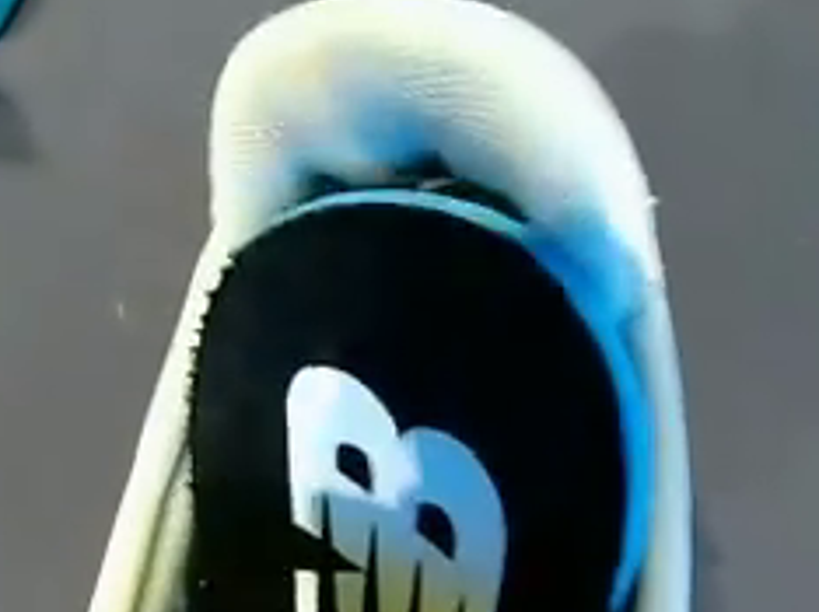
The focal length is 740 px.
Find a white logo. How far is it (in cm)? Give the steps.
Position in the image: (404, 505)
Endpoints: (299, 528), (505, 528)
Apparent size = 505 - 299 = 206 px
Actual size ≈ 2.7 cm
Depth = focal length * actual size / apparent size = 740 * 2.7 / 206 = 9.7 cm
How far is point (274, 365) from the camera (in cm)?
8.7
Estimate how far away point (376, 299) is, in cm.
7.8
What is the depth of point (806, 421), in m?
0.17
